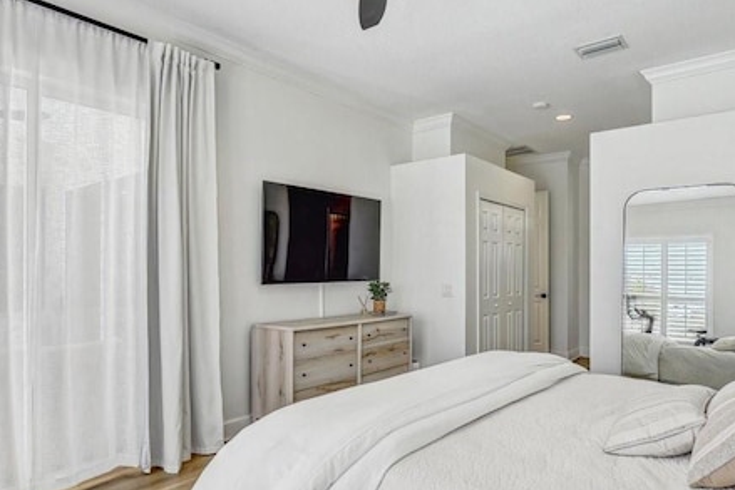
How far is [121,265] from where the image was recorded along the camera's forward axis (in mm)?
3082

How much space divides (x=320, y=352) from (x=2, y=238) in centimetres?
202

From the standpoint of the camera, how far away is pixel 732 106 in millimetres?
3688

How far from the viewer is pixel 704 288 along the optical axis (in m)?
3.46

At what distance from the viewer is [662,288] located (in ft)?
11.9

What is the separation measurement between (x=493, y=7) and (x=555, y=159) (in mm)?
4132

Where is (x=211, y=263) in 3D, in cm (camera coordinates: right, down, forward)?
(-102, 13, 349)

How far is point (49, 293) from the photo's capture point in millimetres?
2793

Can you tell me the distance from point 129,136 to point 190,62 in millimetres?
656

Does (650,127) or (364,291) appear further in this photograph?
(364,291)

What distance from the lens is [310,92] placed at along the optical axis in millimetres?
4418

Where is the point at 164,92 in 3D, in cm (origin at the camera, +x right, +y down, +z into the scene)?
(-124, -93, 333)

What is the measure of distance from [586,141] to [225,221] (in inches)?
173

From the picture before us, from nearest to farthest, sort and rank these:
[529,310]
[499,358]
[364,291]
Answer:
1. [499,358]
2. [364,291]
3. [529,310]

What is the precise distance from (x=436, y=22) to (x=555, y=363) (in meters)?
2.19

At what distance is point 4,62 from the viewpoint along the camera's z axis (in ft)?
8.78

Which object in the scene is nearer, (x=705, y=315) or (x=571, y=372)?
(x=571, y=372)

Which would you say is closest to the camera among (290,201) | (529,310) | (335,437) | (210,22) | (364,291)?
(335,437)

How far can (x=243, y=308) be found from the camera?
3.86 m

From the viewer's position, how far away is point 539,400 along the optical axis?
2.14 metres

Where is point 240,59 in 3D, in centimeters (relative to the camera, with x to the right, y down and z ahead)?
(-90, -131, 385)

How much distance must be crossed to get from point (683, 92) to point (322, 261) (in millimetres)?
3050
